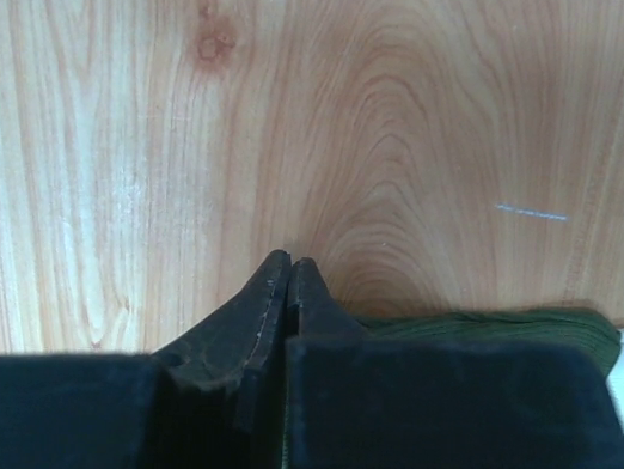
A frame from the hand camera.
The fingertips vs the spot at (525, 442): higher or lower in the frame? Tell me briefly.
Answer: The fingertips are higher in the frame.
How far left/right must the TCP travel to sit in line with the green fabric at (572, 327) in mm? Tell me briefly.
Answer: 90 mm to the right, more or less.
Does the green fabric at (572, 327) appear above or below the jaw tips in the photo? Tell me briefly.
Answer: In the photo, the green fabric at (572, 327) is below the jaw tips.
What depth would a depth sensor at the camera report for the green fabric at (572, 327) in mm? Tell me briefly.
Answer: Its depth is about 165 mm.
